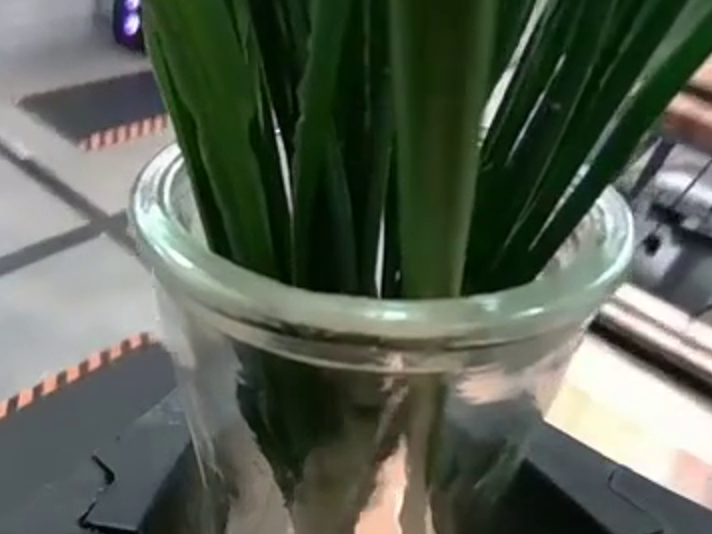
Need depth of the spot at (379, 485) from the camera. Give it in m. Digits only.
0.069
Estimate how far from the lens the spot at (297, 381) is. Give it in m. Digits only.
0.064
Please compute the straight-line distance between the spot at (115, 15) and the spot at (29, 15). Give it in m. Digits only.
0.473
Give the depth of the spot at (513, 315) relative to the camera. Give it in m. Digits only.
0.062
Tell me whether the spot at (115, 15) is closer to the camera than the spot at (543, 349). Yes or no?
no
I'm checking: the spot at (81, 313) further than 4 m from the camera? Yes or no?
no
